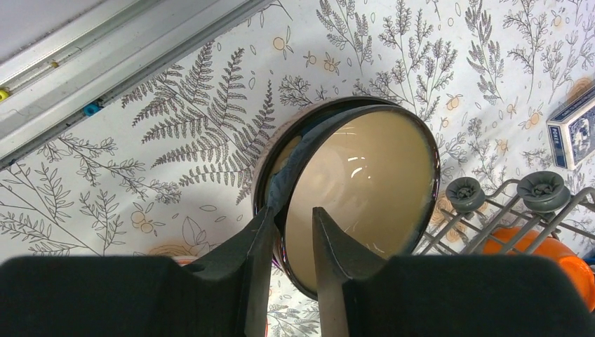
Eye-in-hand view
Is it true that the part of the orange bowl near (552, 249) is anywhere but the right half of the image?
no
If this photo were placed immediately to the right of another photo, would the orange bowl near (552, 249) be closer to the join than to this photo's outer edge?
no
